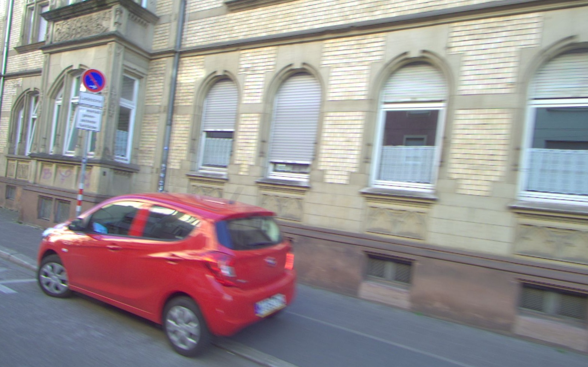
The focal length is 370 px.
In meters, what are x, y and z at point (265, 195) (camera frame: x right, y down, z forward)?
(-0.58, 0.24, 7.48)

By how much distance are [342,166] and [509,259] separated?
9.66 ft

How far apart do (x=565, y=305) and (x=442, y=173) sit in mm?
2360

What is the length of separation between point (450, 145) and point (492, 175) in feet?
2.44

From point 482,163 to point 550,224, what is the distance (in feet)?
3.91

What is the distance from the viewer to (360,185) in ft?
21.3

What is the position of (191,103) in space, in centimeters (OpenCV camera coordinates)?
(-240, -179, 882)

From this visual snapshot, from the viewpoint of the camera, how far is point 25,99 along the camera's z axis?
13.0m

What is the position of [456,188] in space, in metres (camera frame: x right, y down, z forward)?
(2.49, 0.08, 5.74)

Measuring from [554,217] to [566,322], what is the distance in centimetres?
135

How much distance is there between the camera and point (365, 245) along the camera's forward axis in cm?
622

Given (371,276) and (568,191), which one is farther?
(371,276)

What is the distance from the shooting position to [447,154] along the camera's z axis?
585 centimetres

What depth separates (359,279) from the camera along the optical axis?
20.3 feet

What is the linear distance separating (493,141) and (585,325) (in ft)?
8.70

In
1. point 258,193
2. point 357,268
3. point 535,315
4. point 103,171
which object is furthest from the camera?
point 103,171

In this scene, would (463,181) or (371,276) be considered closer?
(463,181)

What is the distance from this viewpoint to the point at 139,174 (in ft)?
30.6

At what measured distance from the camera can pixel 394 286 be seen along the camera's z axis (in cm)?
610

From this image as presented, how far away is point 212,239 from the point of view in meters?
3.59

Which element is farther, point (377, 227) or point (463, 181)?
point (377, 227)

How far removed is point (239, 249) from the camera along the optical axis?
3657 millimetres

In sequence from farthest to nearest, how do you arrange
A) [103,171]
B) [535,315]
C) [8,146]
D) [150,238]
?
[8,146] → [103,171] → [535,315] → [150,238]
